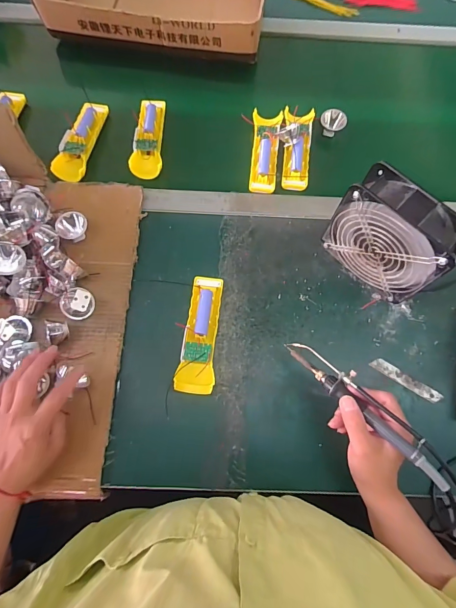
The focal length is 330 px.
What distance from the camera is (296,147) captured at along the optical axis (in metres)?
0.553

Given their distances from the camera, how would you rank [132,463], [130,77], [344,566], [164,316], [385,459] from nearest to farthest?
[344,566], [385,459], [132,463], [164,316], [130,77]

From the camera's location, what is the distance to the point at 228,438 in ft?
1.448

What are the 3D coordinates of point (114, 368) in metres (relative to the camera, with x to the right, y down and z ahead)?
(-0.155, 0.089, 0.456)

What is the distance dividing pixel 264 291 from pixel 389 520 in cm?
31.4

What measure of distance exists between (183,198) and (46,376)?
1.081 feet

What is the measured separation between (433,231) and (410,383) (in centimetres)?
21.2

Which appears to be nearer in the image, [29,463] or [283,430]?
[29,463]

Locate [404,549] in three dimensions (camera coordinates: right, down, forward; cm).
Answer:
(18.5, 25.7, 35.1)

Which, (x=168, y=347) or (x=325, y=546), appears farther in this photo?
(x=168, y=347)

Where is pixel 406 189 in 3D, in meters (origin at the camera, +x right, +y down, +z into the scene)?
(0.211, -0.136, 0.395)

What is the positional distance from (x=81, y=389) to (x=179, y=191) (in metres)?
0.334

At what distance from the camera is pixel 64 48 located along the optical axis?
698 millimetres

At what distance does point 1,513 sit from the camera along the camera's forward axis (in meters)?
0.342

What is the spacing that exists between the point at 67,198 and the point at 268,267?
333 millimetres

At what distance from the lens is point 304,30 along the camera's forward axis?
0.693 meters

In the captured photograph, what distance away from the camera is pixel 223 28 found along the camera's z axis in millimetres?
594

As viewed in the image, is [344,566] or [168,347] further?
[168,347]

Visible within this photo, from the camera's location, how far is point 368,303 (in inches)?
19.72

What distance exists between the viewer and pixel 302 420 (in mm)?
446

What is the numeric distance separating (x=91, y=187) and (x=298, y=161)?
33.7cm

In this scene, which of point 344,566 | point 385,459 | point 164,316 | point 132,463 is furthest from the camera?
point 164,316

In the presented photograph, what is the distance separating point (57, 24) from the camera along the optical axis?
2.041ft
